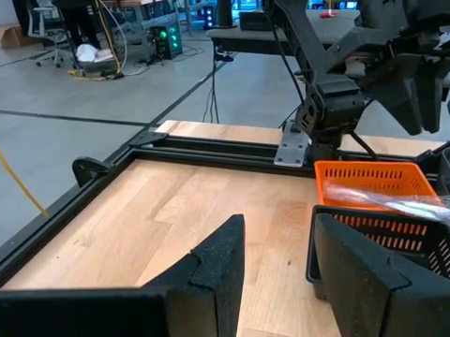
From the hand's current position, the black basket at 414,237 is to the right.
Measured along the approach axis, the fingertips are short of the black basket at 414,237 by 21.6 cm.
